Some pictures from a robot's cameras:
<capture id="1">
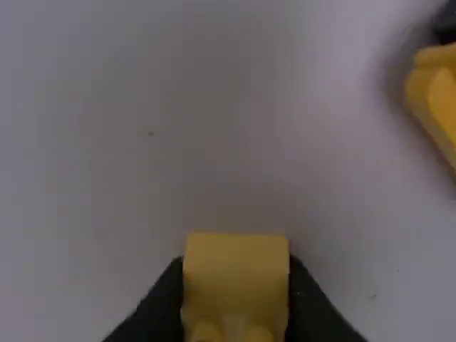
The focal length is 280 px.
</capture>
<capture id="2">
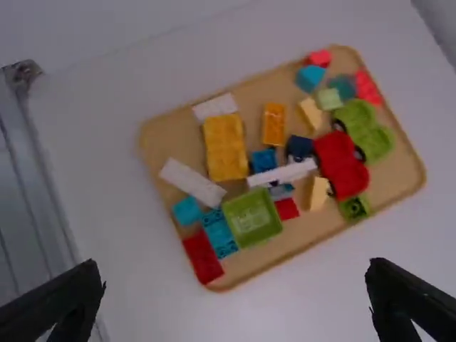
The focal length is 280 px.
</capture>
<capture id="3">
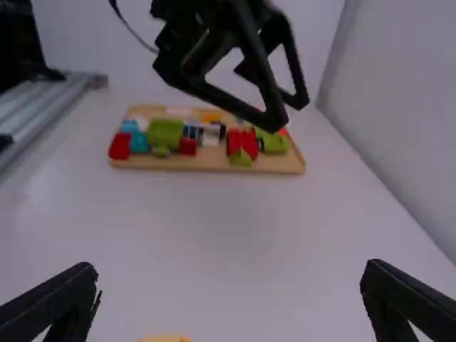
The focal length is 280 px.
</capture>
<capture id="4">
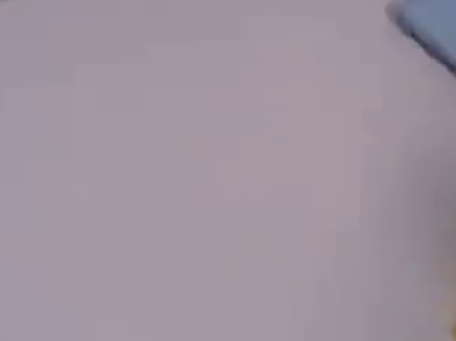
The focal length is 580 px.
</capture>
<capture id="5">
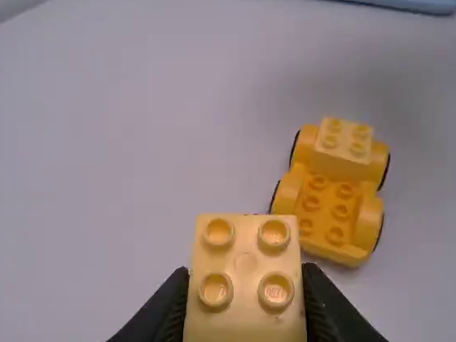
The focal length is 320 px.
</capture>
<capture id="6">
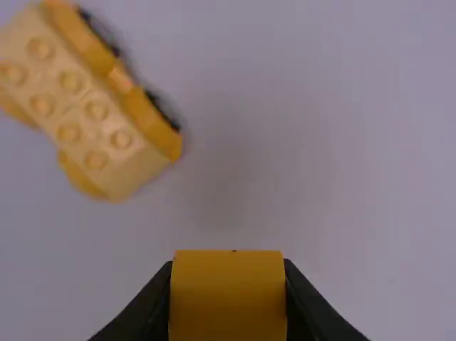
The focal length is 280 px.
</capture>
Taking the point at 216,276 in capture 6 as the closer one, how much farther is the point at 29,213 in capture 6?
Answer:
~8.8 cm
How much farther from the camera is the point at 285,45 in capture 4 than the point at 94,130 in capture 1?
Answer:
39.2 cm
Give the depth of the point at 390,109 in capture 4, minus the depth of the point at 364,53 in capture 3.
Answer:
-20.5 cm
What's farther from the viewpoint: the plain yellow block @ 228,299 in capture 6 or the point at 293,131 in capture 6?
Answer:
the point at 293,131 in capture 6
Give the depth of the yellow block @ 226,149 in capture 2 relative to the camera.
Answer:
~39.2 cm
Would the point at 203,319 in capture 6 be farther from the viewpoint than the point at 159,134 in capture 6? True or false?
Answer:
false
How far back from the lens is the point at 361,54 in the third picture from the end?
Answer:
~50.5 cm
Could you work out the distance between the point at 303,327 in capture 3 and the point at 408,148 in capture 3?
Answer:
~40.8 cm
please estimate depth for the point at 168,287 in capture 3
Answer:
~31.8 cm
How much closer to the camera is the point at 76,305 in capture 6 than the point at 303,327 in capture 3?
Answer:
11.3 cm
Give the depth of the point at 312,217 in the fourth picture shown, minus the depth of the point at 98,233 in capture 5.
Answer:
17.6 cm
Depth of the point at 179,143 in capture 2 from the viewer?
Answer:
~41.1 cm
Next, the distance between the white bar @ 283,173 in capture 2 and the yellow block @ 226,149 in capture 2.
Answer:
~8.6 cm
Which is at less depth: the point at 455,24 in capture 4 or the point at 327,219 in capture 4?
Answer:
the point at 327,219 in capture 4
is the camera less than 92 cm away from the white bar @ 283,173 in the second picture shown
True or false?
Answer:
true
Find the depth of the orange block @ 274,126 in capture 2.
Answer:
~40.9 cm
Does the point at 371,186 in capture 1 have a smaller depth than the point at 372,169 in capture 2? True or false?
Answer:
true
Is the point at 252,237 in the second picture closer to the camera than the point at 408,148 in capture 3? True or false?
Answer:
true
